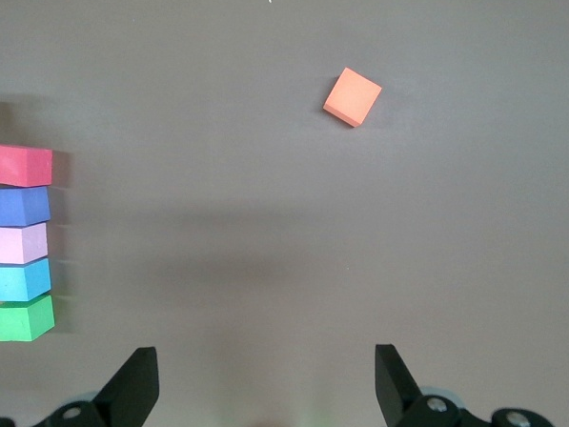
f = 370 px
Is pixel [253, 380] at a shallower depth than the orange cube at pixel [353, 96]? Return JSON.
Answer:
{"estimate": false}
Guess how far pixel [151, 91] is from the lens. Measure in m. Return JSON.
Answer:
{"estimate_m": 0.611}
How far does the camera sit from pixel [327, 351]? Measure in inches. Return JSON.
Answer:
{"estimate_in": 26.2}
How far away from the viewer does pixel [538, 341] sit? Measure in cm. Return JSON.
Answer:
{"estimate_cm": 63.9}
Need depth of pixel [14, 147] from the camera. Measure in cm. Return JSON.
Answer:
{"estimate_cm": 57.8}
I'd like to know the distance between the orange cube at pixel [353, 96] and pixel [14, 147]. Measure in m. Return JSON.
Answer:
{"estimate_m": 0.527}
